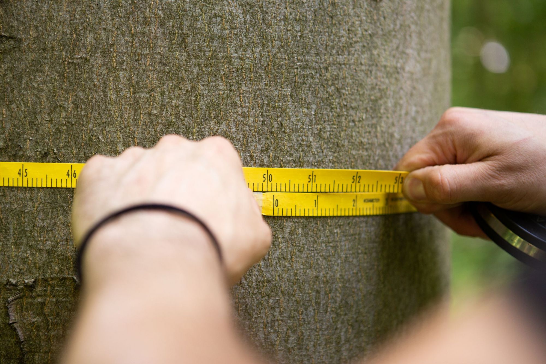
Give me the range from the camera to the black bracelet located at (141, 207). [millimetres] Tell me briefly.
Close to 216 mm.
Tell me the distance between the camera and point (36, 105). [millimetres] Tell me briefly.
310 mm or so.
Estimate the camera's range to point (76, 48). [millimetres] Tell me briefly.
About 310 mm.
Work out how far point (211, 57) is from the camera's viewpoint. [millimetres] Tell me briefly.
Close to 320 mm.
From where this photo was taken, how far away is point (31, 177)? [millimetres] Answer in a sentence.
It's roughly 310 mm from the lens.
